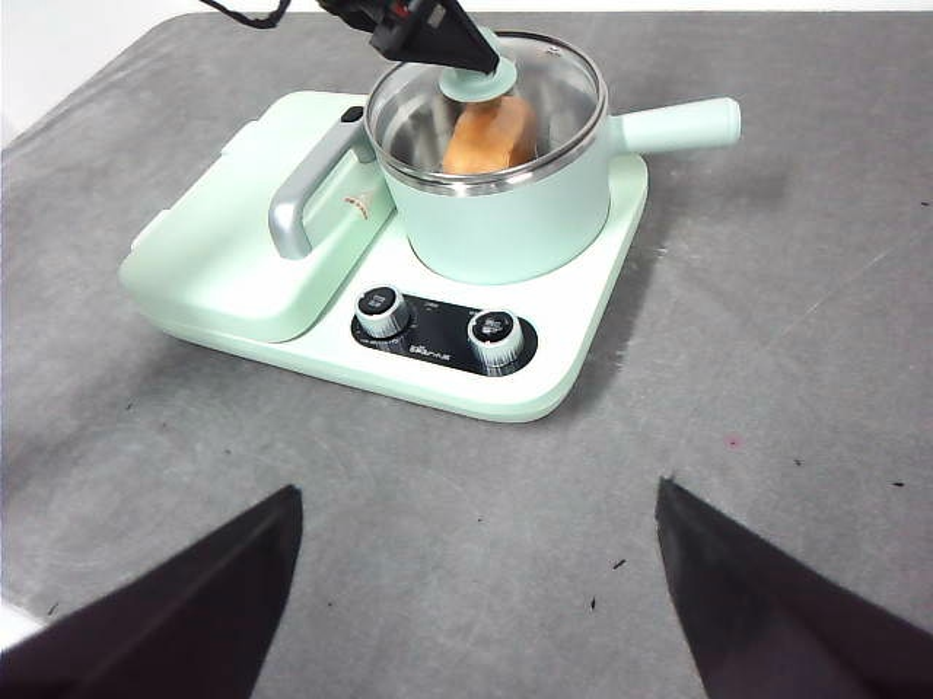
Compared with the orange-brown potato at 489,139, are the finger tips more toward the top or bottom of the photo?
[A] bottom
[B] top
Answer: [A] bottom
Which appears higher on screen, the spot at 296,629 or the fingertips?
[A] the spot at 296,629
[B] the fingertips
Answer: [B] the fingertips
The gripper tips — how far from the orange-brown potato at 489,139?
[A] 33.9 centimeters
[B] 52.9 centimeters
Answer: [A] 33.9 centimeters
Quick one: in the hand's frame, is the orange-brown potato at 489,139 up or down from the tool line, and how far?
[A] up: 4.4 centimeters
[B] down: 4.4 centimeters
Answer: [A] up: 4.4 centimeters
